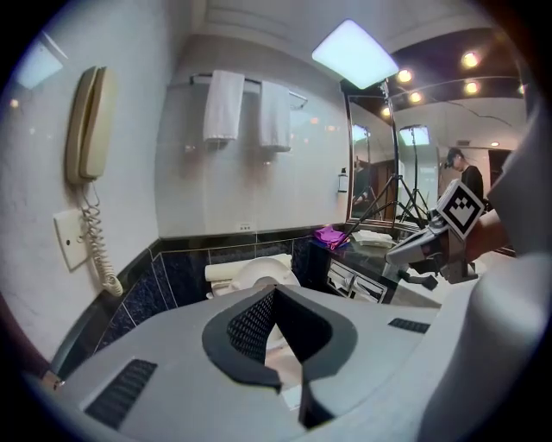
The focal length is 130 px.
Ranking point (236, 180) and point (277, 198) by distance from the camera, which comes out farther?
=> point (277, 198)
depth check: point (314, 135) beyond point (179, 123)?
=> yes
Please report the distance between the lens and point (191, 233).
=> 53.1 cm
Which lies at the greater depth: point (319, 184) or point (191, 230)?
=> point (319, 184)
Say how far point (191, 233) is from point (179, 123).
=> 50.2 cm
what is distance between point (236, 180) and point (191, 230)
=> 30.7 cm
